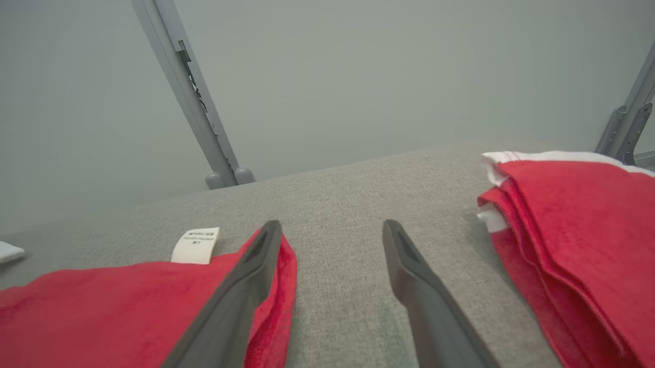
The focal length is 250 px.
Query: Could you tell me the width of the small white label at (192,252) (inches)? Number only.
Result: 1.0
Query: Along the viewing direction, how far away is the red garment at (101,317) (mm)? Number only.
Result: 137
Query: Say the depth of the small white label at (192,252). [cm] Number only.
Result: 17.1
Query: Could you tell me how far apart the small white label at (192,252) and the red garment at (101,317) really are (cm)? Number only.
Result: 5.8
